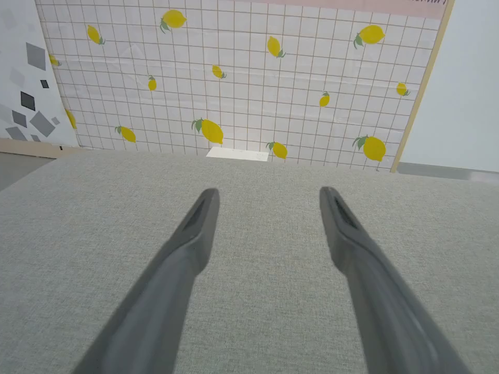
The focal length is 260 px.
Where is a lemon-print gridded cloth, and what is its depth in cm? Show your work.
Pixel: (238, 65)
Endpoints: (53, 66), (416, 94)
Size in the image = √((416 - 53)² + (94 - 66)²) = 364 px
True size ≈ 114.3 cm
Distance = focal length × true size / size in the image = 260 × 114.3 / 364 = 81.6 cm
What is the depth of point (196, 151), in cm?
92.2
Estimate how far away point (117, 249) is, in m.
0.25
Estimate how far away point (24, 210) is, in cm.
29.4
